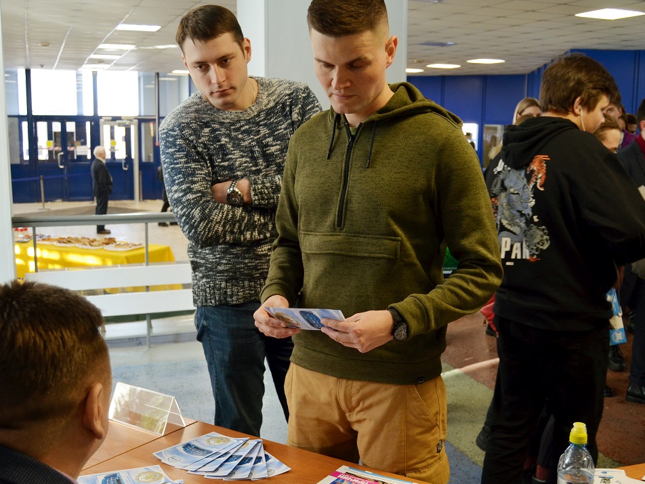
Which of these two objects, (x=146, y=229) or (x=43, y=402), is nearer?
(x=43, y=402)

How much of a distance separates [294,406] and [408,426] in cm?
30

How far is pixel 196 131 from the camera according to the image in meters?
2.17

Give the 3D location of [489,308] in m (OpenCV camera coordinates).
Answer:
(0.73, 0.29, 2.98)

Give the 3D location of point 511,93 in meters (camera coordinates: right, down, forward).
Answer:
(5.32, -4.19, 19.36)

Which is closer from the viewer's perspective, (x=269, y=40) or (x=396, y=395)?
(x=396, y=395)

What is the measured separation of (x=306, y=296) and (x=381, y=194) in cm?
33

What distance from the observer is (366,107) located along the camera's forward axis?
162 centimetres

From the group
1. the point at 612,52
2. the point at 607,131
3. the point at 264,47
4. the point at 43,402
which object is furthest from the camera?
the point at 612,52

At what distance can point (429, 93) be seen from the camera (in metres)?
20.6

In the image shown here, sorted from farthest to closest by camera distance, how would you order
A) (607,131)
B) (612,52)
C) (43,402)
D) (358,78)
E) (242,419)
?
(612,52) > (607,131) > (242,419) > (358,78) > (43,402)

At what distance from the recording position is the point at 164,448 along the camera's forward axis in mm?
1770

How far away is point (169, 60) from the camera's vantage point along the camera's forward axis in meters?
17.2

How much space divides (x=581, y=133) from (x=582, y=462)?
4.07 ft

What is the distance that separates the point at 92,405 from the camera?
1.03 meters

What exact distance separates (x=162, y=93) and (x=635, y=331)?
1933cm

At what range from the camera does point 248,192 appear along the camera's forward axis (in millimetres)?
2151

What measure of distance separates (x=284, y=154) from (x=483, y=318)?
437 centimetres

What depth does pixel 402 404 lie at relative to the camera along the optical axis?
1.57 metres

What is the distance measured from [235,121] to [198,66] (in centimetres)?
20

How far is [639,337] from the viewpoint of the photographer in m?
4.08

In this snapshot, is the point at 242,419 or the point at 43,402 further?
the point at 242,419

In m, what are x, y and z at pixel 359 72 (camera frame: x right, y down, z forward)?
(0.08, -0.38, 1.55)
